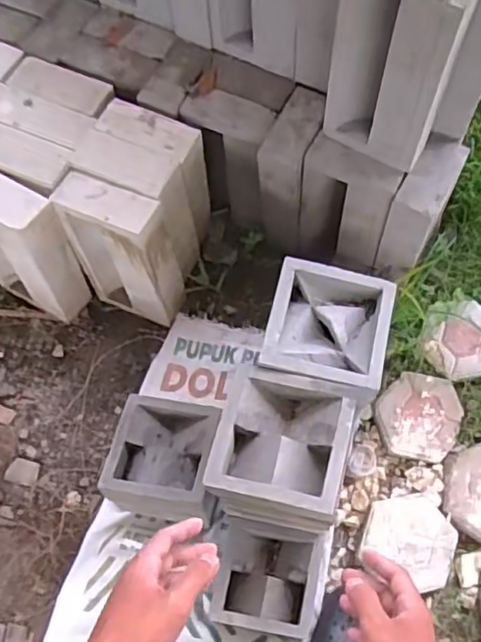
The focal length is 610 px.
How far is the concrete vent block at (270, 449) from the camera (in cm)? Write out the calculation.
Endpoints: (300, 376), (266, 523)
Real span ≈ 23.9 cm
Span in pixels = √((300 − 266)² + (523 − 376)²) = 151 px
Distance = focal length × real span / span in pixels = 610 × 23.9 / 151 = 96.5 cm
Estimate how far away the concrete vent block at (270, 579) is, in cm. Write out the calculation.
Endpoints: (210, 588), (325, 588)
Real span ≈ 23.9 cm
Span in pixels = 325 − 210 = 115 px
Distance = focal length × real span / span in pixels = 610 × 23.9 / 115 = 126.8 cm
